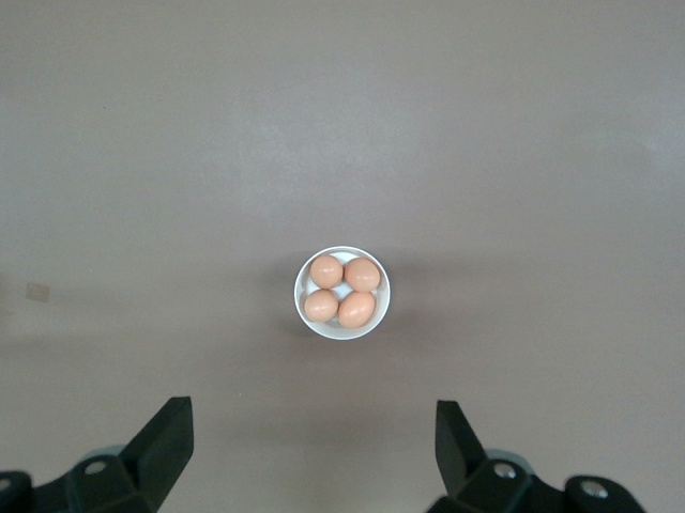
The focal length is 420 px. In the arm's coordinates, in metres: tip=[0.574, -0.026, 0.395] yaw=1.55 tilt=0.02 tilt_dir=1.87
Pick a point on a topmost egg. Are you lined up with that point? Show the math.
Topmost egg: pixel (326, 269)
Spot straight below the gripper: (327, 276)
Offset right in the image ≈ 0.000 m
Offset up in the image ≈ 0.008 m
Image right, in the arm's axes = (cos(yaw), sin(yaw)) = (cos(1.55), sin(1.55)) = (0.021, 1.000)
Image up, in the arm's axes = (-sin(yaw), cos(yaw)) = (-1.000, 0.021)
Move = offset right × image right + offset up × image up = 0.000 × (0.021, 1.000) + 0.008 × (-1.000, 0.021) = (-0.008, 0.000) m
Goal = tip + move = (0.574, -0.026) + (-0.008, 0.000) = (0.566, -0.026) m
Length of the move = √((-0.008)² + 0.000²) = 0.008 m
Lined up (within 0.02 m)? 0.008 < 0.02, so yes
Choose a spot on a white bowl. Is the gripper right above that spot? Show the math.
White bowl: pixel (332, 330)
Spot straight below the gripper: (327, 276)
Offset right in the image ≈ 0.004 m
Offset up in the image ≈ -0.072 m
Image right, in the arm's axes = (cos(yaw), sin(yaw)) = (cos(1.55), sin(1.55)) = (0.021, 1.000)
Image up, in the arm's axes = (-sin(yaw), cos(yaw)) = (-1.000, 0.021)
Move = offset right × image right + offset up × image up = 0.004 × (0.021, 1.000) + (-0.072) × (-1.000, 0.021) = (0.072, 0.002) m
Goal = tip + move = (0.574, -0.026) + (0.072, 0.002) = (0.646, -0.024) m
Length of the move = √(0.072² + 0.002²) = 0.072 m
Lined up (within 0.02 m)? 0.072 ≥ 0.02, so no
